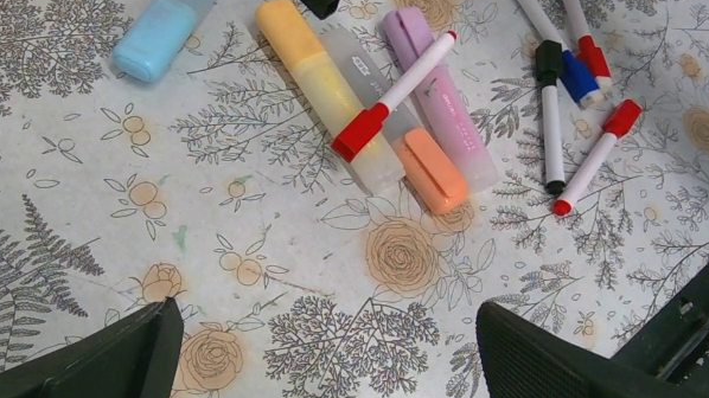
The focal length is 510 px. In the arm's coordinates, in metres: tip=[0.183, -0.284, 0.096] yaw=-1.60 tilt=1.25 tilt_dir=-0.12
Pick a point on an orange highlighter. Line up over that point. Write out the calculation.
Orange highlighter: pixel (436, 181)
Where the gripper would land: (274, 352)
Error right in the picture: about 0.075 m
Error up in the picture: about 0.087 m
Picture right, in the arm's axes = (cos(yaw), sin(yaw)) = (cos(-1.60), sin(-1.60)) = (-0.029, -1.000)
Picture up, in the arm's axes = (-sin(yaw), cos(yaw)) = (1.000, -0.029)
Move = error right * picture right + error up * picture up = 0.075 * (-0.029, -1.000) + 0.087 * (1.000, -0.029) = (0.085, -0.078) m
Goal = tip + move = (0.183, -0.284) + (0.085, -0.078) = (0.268, -0.362) m
Distance to move = sqrt(0.085^2 + (-0.078)^2) = 0.115 m
Lined up already (within 0.02 m)? 0.115 >= 0.02, so no
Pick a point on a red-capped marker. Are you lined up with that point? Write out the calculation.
Red-capped marker: pixel (618, 124)
Where the gripper would land: (274, 352)
Error right in the picture: about 0.208 m
Error up in the picture: about 0.149 m
Picture right, in the arm's axes = (cos(yaw), sin(yaw)) = (cos(-1.60), sin(-1.60)) = (-0.029, -1.000)
Picture up, in the arm's axes = (-sin(yaw), cos(yaw)) = (1.000, -0.029)
Move = error right * picture right + error up * picture up = 0.208 * (-0.029, -1.000) + 0.149 * (1.000, -0.029) = (0.143, -0.212) m
Goal = tip + move = (0.183, -0.284) + (0.143, -0.212) = (0.326, -0.496) m
Distance to move = sqrt(0.143^2 + (-0.212)^2) = 0.256 m
Lined up (within 0.02 m)? 0.256 >= 0.02, so no
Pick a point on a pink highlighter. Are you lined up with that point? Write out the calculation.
Pink highlighter: pixel (406, 25)
Where the gripper would land: (274, 352)
Error right in the picture: about 0.063 m
Error up in the picture: about 0.184 m
Picture right, in the arm's axes = (cos(yaw), sin(yaw)) = (cos(-1.60), sin(-1.60)) = (-0.029, -1.000)
Picture up, in the arm's axes = (-sin(yaw), cos(yaw)) = (1.000, -0.029)
Move = error right * picture right + error up * picture up = 0.063 * (-0.029, -1.000) + 0.184 * (1.000, -0.029) = (0.182, -0.068) m
Goal = tip + move = (0.183, -0.284) + (0.182, -0.068) = (0.365, -0.352) m
Distance to move = sqrt(0.182^2 + (-0.068)^2) = 0.194 m
Lined up (within 0.02 m)? 0.194 >= 0.02, so no
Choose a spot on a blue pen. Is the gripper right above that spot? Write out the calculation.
Blue pen: pixel (151, 43)
Where the gripper would land: (274, 352)
Error right in the picture: about -0.070 m
Error up in the picture: about 0.139 m
Picture right, in the arm's axes = (cos(yaw), sin(yaw)) = (cos(-1.60), sin(-1.60)) = (-0.029, -1.000)
Picture up, in the arm's axes = (-sin(yaw), cos(yaw)) = (1.000, -0.029)
Move = error right * picture right + error up * picture up = -0.070 * (-0.029, -1.000) + 0.139 * (1.000, -0.029) = (0.141, 0.066) m
Goal = tip + move = (0.183, -0.284) + (0.141, 0.066) = (0.324, -0.218) m
Distance to move = sqrt(0.141^2 + 0.066^2) = 0.156 m
Lined up (within 0.02 m)? 0.156 >= 0.02, so no
